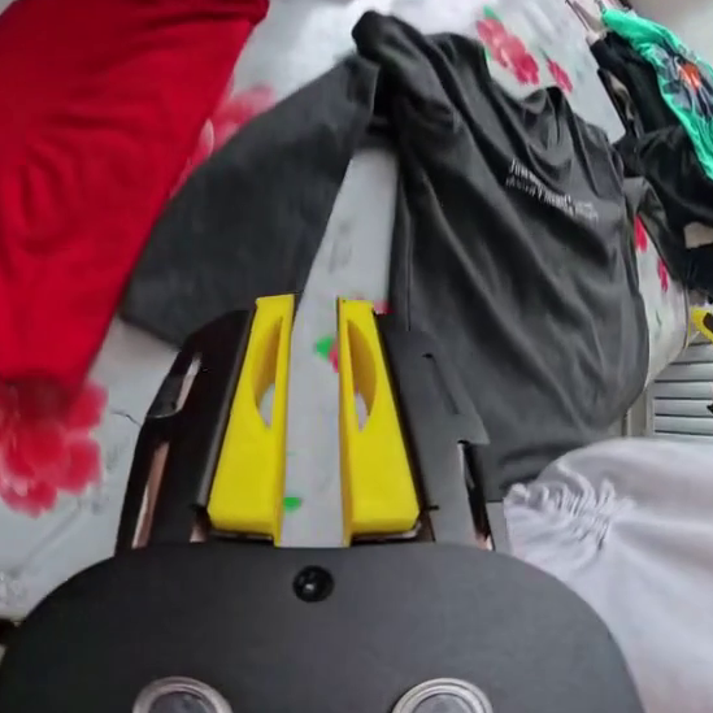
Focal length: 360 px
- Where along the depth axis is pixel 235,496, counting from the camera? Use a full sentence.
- Relative to the camera, pixel 235,496 sits at a depth of 6.6cm.
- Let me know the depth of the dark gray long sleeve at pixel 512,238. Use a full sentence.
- The camera sees the dark gray long sleeve at pixel 512,238 at a depth of 36.0cm.
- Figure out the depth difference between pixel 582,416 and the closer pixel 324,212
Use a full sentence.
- Compared with pixel 324,212, pixel 582,416 is farther from the lens by 15.8cm.
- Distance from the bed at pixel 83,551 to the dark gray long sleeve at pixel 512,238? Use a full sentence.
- In the real scene, the dark gray long sleeve at pixel 512,238 and the bed at pixel 83,551 are separated by 46.6cm, point to point.
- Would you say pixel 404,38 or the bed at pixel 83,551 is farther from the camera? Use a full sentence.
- Of the pair pixel 404,38 and the bed at pixel 83,551, the one farther out is pixel 404,38.
